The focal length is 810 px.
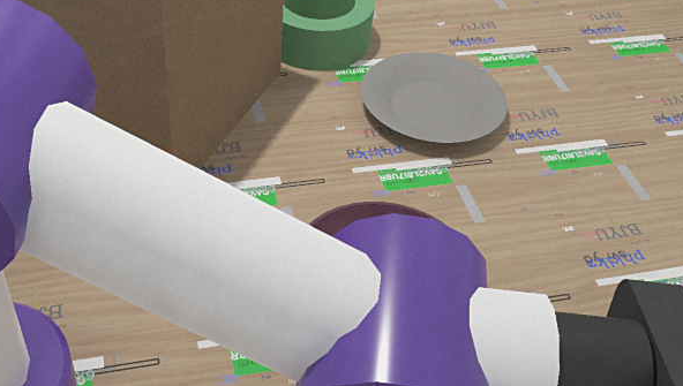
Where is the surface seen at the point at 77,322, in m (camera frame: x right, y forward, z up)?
(-0.189, 0.579, -0.093)

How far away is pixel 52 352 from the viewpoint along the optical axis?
0.52m

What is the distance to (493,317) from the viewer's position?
38.3 centimetres

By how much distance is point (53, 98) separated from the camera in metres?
0.35

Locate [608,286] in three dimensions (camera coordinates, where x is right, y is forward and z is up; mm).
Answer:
(209, 649, -73)

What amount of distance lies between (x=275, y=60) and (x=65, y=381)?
15.26 inches

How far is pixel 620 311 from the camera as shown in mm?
439

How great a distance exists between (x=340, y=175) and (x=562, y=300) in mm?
210

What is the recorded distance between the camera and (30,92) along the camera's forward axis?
0.34 m

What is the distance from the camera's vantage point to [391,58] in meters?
0.82

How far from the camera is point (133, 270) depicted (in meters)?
0.35

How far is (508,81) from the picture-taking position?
83.4 cm

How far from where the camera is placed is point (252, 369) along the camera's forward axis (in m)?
0.56

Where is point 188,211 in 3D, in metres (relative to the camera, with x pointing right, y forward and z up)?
(-0.067, 0.353, -0.008)
